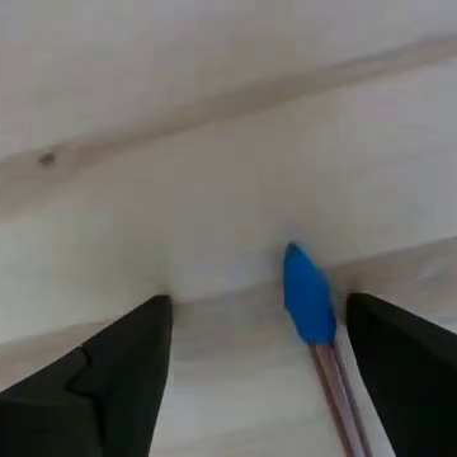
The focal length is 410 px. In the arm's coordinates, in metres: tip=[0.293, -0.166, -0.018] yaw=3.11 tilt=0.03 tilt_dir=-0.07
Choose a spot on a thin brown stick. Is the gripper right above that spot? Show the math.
Thin brown stick: pixel (311, 305)
Spot straight below the gripper: (255, 304)
Offset right in the picture ~ 0.014 m
Offset up in the picture ~ 0.003 m
Picture right, in the arm's axes = (cos(yaw), sin(yaw)) = (cos(3.11), sin(3.11)) = (-1.000, 0.032)
Picture up, in the arm's axes = (-sin(yaw), cos(yaw)) = (-0.032, -1.000)
Move = offset right * picture right + offset up * picture up = 0.014 * (-1.000, 0.032) + 0.003 * (-0.032, -1.000) = (-0.014, -0.003) m
Goal = tip + move = (0.293, -0.166) + (-0.014, -0.003) = (0.279, -0.169) m
Distance to move = sqrt((-0.014)**2 + (-0.003)**2) = 0.014 m
Lined up (within 0.02 m)? 0.014 < 0.02, so yes
